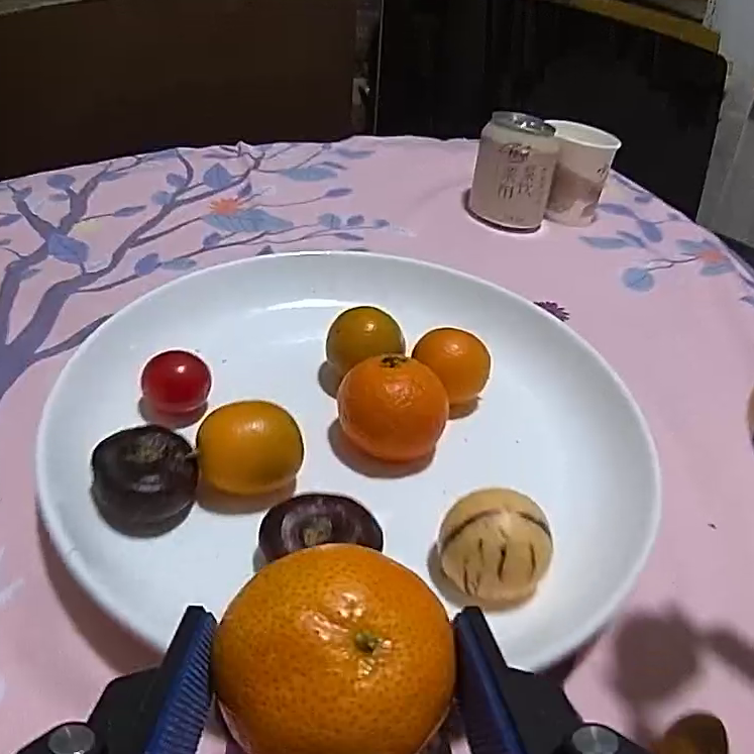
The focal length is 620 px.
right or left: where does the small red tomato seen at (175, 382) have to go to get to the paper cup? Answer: right
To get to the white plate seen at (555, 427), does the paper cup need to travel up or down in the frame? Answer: down
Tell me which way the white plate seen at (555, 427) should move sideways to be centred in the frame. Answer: left
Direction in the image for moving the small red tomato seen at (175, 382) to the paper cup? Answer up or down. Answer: up
